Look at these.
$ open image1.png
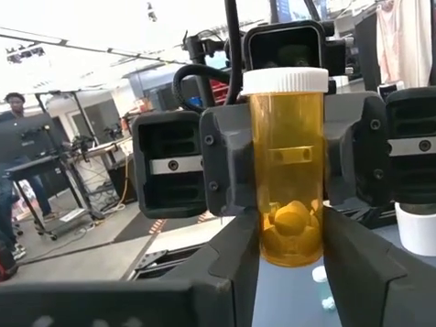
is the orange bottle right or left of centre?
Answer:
right
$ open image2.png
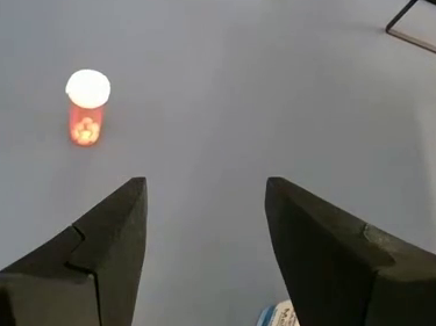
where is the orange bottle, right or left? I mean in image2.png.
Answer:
left
